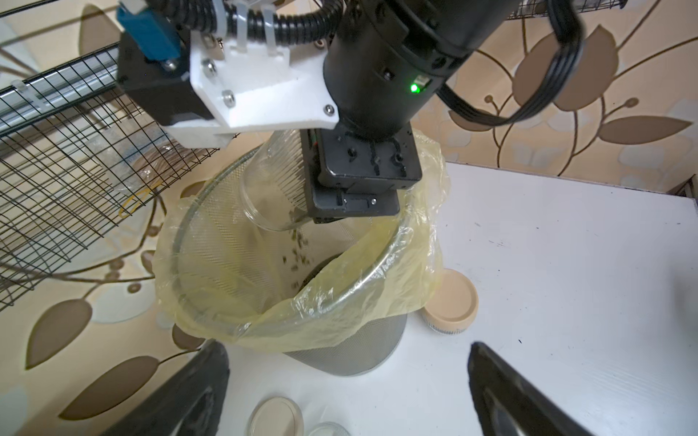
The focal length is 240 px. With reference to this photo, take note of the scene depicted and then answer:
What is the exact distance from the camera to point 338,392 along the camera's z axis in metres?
0.38

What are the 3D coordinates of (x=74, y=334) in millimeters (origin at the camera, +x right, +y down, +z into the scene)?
(-381, 152, 338)

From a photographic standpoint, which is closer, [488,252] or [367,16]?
[367,16]

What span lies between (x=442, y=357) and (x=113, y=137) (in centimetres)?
55.0

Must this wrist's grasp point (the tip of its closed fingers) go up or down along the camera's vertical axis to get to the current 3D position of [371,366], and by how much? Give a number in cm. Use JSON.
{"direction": "down", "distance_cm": 16.3}

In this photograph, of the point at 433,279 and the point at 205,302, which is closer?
the point at 205,302

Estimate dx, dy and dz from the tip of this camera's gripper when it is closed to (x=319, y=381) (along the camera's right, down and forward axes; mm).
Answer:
(-47, 199, 301)

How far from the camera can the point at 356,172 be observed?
144 millimetres

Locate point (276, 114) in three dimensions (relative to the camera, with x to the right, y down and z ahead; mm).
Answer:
(-39, -53, 132)

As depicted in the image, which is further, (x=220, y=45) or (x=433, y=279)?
(x=433, y=279)

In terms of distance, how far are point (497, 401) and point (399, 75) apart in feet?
0.42

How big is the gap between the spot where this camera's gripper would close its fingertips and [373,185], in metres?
0.10

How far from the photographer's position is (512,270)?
1.413 feet

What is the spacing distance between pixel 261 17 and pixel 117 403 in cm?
58.1

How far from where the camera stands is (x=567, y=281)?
39.7 cm

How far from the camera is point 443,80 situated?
12.4 centimetres

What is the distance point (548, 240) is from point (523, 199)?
0.10 metres

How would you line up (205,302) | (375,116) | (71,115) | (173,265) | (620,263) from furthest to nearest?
1. (620,263)
2. (71,115)
3. (173,265)
4. (205,302)
5. (375,116)

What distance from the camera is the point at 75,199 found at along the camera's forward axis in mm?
308

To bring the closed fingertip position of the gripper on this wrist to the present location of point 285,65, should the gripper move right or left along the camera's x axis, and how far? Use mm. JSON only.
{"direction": "left", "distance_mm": 33}

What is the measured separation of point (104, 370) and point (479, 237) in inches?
26.59

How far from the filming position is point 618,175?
20.30 inches

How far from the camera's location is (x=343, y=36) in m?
0.12

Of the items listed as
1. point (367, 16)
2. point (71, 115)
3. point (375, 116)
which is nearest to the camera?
point (367, 16)

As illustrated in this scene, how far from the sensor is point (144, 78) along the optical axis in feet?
0.38

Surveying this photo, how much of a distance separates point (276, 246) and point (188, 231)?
14.3 cm

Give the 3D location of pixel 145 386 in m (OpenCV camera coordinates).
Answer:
(-0.359, 0.280, 0.430)
